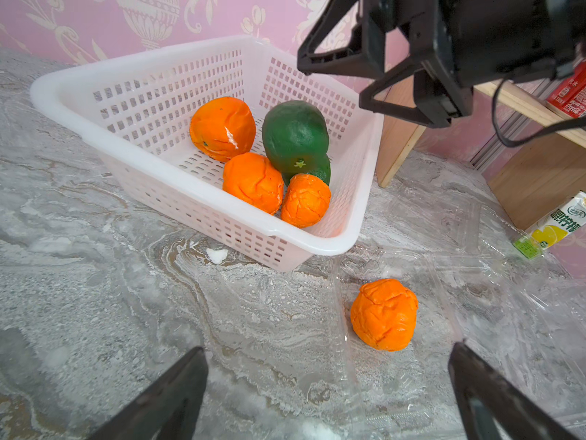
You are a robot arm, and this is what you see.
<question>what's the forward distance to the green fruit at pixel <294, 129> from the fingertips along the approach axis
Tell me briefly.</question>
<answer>Looks like 0.195 m.</answer>
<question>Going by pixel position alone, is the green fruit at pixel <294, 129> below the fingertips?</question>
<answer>No.</answer>
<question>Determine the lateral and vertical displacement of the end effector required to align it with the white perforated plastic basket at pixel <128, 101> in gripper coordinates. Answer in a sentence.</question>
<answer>It's 0.197 m to the left and 0.072 m up.</answer>
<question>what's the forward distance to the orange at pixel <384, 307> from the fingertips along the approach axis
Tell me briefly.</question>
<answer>0.108 m ahead.</answer>
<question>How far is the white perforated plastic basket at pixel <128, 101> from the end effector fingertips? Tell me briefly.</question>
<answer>About 0.290 m from the white perforated plastic basket.</answer>
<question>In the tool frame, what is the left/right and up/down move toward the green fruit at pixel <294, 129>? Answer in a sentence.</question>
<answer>To center the green fruit at pixel <294, 129> on the tool axis, the gripper moves 0.035 m to the left and 0.049 m up.</answer>
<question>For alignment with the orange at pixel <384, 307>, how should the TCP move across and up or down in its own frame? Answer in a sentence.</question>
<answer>The alignment correction needed for the orange at pixel <384, 307> in the tool frame is 0.052 m to the right and 0.088 m down.</answer>
